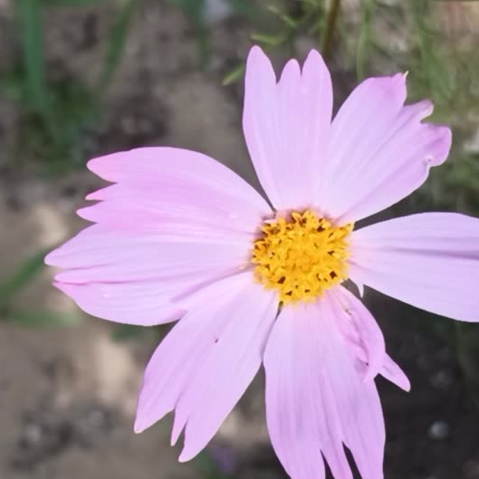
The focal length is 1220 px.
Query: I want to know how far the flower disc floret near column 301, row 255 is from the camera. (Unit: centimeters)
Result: The flower disc floret near column 301, row 255 sits about 17.3 centimeters away.
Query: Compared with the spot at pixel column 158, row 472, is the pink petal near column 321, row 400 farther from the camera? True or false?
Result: false
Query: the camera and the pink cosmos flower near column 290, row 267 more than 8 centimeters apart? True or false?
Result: true
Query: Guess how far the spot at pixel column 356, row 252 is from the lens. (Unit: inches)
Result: Depth: 6.9 inches.
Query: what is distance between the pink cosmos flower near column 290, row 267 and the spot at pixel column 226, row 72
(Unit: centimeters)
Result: Looks like 8.6 centimeters.
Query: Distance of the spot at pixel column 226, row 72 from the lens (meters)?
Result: Somewhere near 0.248 meters.
